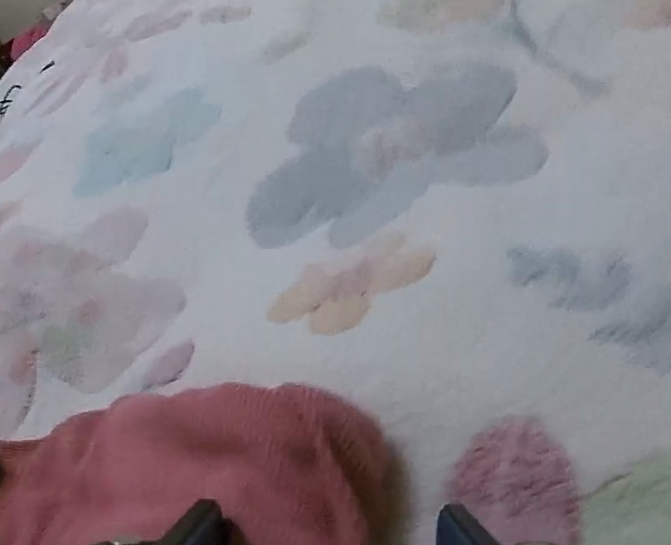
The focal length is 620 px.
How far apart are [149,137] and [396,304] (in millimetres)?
334

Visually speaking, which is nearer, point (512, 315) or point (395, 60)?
point (512, 315)

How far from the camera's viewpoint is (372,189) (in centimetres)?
32.4

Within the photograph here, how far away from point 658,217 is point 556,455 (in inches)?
4.66

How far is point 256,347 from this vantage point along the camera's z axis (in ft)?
0.905

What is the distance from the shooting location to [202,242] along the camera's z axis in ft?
1.182

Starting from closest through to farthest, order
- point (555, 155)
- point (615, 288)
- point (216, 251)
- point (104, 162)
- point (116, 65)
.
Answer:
point (615, 288)
point (555, 155)
point (216, 251)
point (104, 162)
point (116, 65)

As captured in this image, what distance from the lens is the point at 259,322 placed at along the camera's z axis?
288 millimetres

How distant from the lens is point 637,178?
0.252 meters

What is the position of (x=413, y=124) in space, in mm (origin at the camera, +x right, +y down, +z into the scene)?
(44, -86, 350)

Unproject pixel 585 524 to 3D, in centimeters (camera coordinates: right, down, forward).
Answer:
(7.2, 6.9, 15.5)

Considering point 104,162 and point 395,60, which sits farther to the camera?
point 104,162

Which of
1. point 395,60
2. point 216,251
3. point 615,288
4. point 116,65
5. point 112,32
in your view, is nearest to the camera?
point 615,288

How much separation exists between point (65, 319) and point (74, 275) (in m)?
0.044

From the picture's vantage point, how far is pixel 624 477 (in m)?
0.162

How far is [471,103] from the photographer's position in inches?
13.40

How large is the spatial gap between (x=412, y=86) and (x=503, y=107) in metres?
0.071

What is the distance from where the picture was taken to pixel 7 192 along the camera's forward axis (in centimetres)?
60.0

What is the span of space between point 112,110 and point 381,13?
0.299 metres

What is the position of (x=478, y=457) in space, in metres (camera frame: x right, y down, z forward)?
(0.045, 0.057, 0.184)

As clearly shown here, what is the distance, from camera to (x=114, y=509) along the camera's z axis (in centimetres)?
16.6

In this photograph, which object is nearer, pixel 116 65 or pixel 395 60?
pixel 395 60

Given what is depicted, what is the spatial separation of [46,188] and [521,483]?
520 mm
